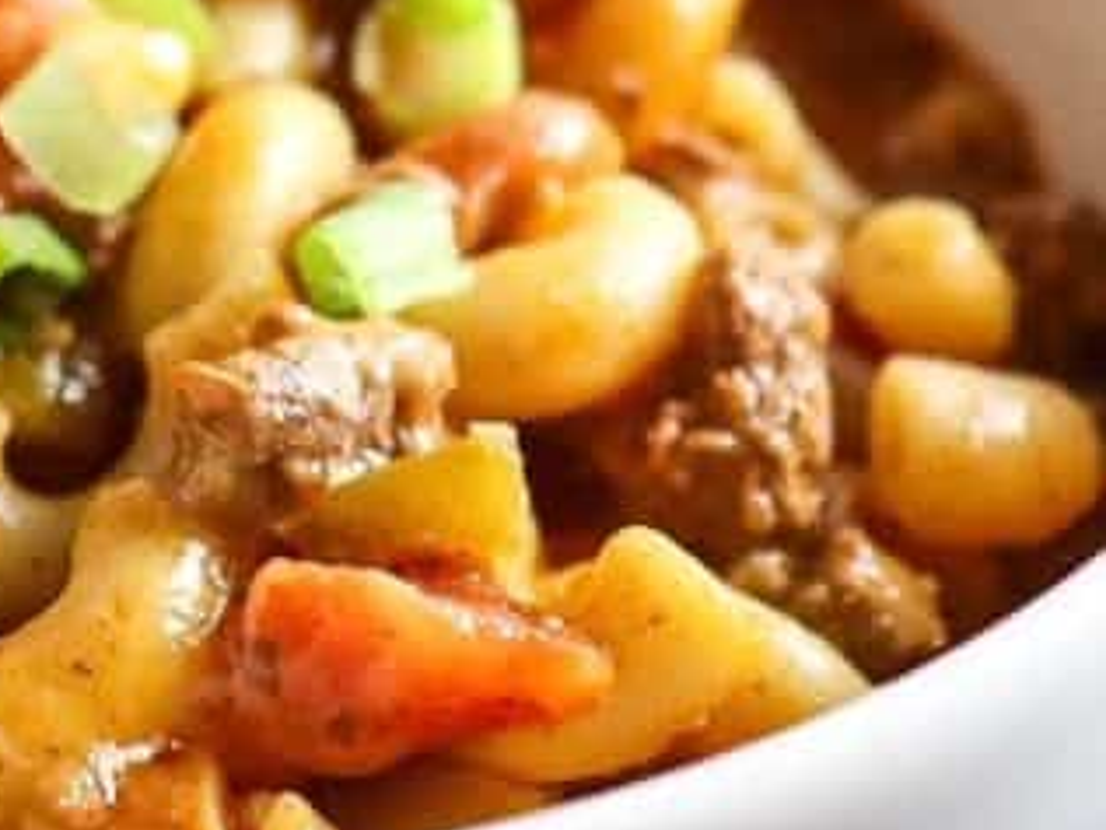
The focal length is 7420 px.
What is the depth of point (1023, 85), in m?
0.520
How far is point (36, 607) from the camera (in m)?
0.455
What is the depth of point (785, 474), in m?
0.464
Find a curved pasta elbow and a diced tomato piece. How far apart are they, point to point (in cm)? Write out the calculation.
Curved pasta elbow: pixel (22, 681), depth ≈ 44.0 cm
Diced tomato piece: pixel (390, 667), depth ≈ 43.5 cm
Offset across the image ≈ 2.2 cm
Depth offset = 44.0 − 43.5 = 0.5 cm
Total distance = √(offset across the image² + depth offset²) = √(2.2² + 0.5²) = 2.3 cm
